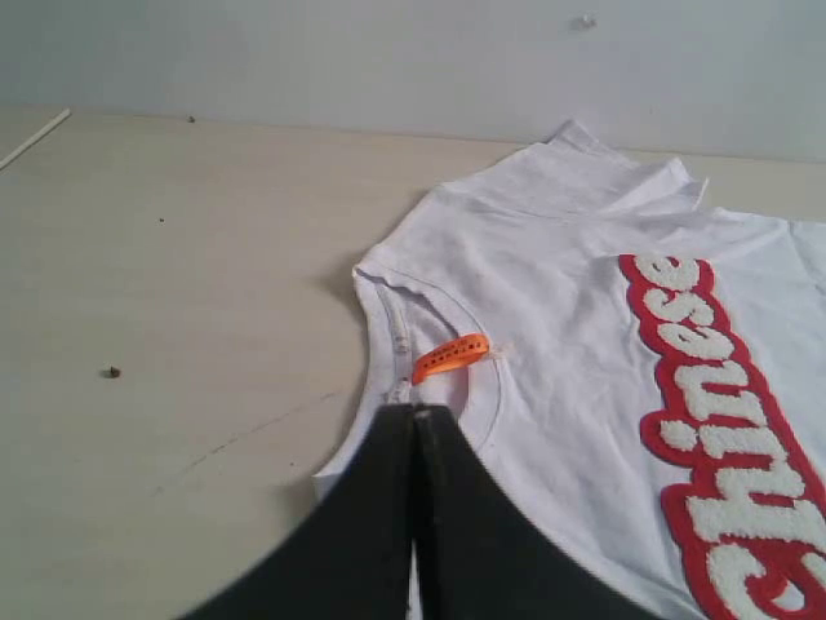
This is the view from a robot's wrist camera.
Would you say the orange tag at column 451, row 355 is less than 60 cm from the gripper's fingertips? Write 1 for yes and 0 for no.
1
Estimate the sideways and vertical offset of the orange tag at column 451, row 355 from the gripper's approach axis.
2.2 cm right and 9.8 cm down
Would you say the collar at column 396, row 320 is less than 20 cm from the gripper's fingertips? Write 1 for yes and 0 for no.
0
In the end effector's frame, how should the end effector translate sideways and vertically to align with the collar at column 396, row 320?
1.1 cm left and 9.8 cm down
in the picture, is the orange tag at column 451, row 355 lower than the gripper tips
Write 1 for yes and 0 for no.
0
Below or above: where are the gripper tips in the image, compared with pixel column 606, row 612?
above
